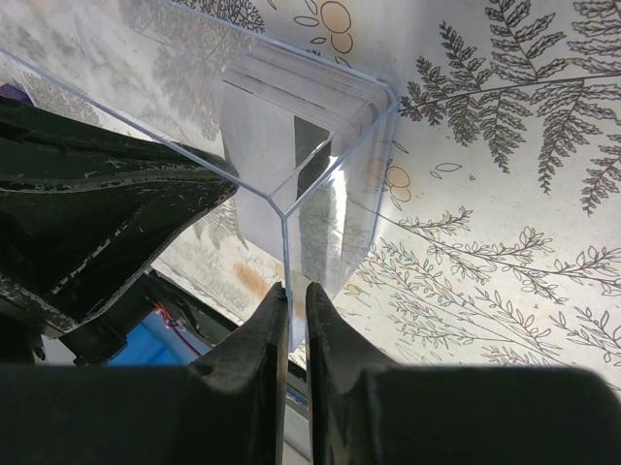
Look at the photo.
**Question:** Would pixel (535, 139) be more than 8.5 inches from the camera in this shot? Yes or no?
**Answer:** no

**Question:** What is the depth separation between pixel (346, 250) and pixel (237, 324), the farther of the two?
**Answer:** 9.8 inches

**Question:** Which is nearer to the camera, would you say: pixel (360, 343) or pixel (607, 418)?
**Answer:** pixel (607, 418)

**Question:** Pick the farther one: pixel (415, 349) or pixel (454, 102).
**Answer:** pixel (415, 349)

